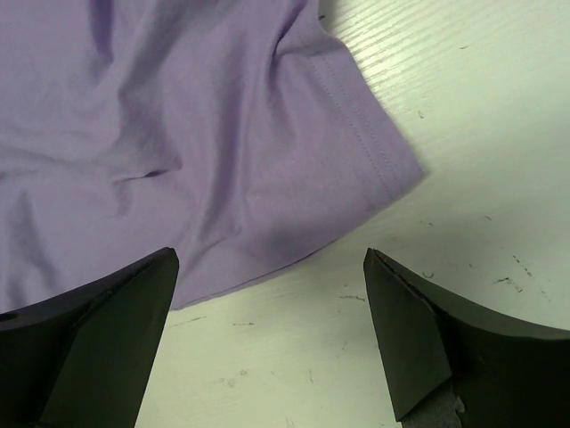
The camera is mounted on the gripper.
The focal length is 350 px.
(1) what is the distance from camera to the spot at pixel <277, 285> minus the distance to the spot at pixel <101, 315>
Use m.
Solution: The gap is 0.140 m.
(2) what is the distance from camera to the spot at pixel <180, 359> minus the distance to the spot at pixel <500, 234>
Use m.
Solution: The gap is 0.077 m.
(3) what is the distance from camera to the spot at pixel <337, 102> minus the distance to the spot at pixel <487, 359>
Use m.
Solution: The gap is 0.126 m.
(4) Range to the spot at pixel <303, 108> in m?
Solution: I'd say 0.195 m.
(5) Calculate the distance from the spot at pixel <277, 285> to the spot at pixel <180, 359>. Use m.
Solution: My estimate is 0.105 m.
